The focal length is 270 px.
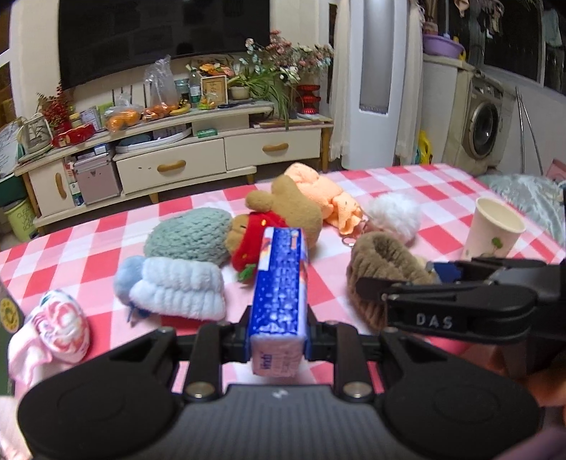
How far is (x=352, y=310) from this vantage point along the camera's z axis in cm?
22.4

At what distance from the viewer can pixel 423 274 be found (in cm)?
16.6

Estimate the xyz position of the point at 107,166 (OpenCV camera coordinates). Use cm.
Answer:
(-78.3, -30.2, 99.2)

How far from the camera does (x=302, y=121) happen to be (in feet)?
4.212

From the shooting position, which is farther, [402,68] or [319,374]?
[402,68]

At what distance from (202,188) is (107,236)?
1.035 m

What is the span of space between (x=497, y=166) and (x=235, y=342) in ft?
8.960

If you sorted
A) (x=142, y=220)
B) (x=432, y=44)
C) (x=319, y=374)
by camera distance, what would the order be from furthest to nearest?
1. (x=432, y=44)
2. (x=142, y=220)
3. (x=319, y=374)

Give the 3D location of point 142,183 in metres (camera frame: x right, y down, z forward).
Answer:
(-0.652, -0.227, 1.113)

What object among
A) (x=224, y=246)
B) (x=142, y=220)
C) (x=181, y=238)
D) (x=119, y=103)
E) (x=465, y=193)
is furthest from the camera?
(x=119, y=103)

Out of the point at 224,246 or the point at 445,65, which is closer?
the point at 224,246

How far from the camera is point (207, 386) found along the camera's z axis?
60 mm

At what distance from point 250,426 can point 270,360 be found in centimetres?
6.3

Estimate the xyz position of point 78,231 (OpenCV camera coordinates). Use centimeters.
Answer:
(-31.0, -0.4, 31.9)

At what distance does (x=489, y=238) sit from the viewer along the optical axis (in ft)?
0.738

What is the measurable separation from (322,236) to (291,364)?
0.701 ft

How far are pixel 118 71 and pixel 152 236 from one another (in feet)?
4.294

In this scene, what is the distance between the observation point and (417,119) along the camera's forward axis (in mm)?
1284

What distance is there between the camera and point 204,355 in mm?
74

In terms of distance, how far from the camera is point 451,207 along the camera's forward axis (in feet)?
1.295

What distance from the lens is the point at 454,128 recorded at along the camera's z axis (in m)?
1.398

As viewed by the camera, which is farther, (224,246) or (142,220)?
(142,220)

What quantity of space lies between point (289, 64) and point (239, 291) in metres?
1.368
